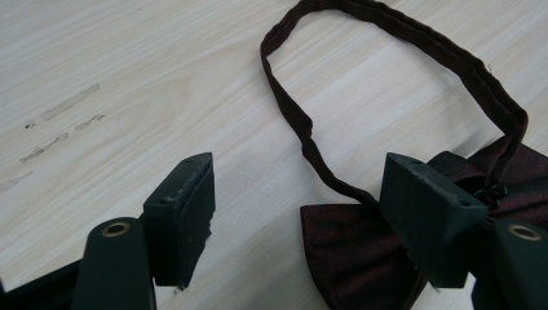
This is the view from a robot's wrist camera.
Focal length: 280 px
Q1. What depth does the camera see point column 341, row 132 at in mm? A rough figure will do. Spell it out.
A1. One hundred fifty-six millimetres.

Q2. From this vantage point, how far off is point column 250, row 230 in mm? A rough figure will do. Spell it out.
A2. One hundred thirty-six millimetres.

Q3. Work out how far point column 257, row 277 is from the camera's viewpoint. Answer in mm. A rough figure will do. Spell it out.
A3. One hundred twenty-seven millimetres.

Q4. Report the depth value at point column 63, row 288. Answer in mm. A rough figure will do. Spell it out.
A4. Sixty-one millimetres.

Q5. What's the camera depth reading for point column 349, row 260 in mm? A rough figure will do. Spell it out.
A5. One hundred eighteen millimetres.

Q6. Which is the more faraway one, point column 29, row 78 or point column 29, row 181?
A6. Point column 29, row 78.

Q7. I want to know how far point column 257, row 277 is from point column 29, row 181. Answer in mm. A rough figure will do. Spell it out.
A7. One hundred forty-one millimetres.

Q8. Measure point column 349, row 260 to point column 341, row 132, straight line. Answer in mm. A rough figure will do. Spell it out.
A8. Sixty-nine millimetres.

